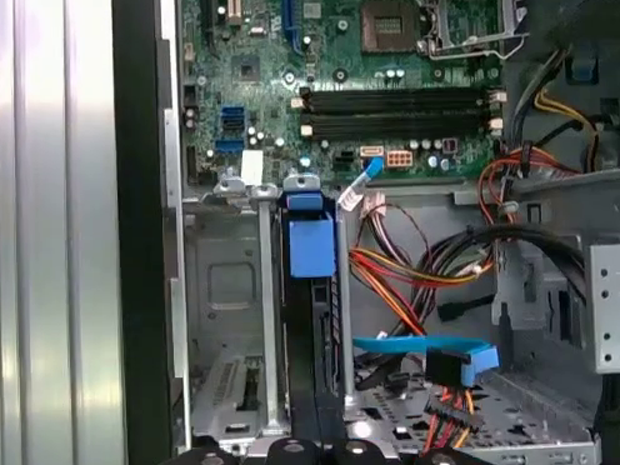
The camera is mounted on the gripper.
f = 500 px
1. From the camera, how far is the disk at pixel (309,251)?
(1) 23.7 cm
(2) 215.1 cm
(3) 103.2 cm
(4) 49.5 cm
1
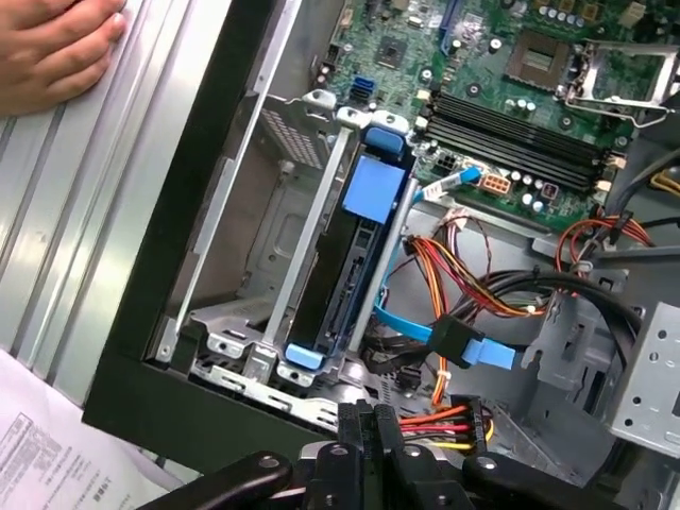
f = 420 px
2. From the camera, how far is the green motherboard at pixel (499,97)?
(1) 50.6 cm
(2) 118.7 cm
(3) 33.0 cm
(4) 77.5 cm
3
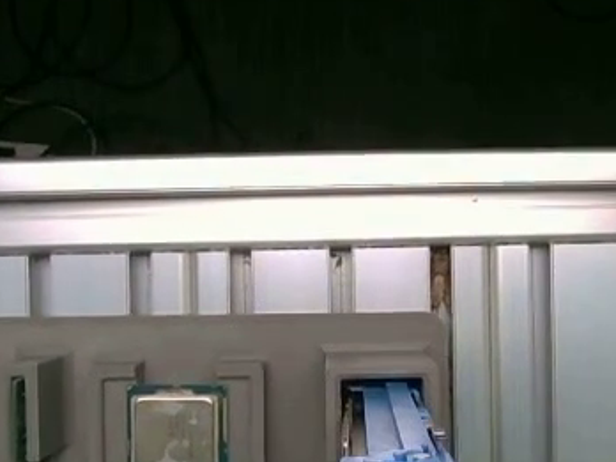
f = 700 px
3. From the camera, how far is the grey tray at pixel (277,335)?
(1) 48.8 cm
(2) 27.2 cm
2
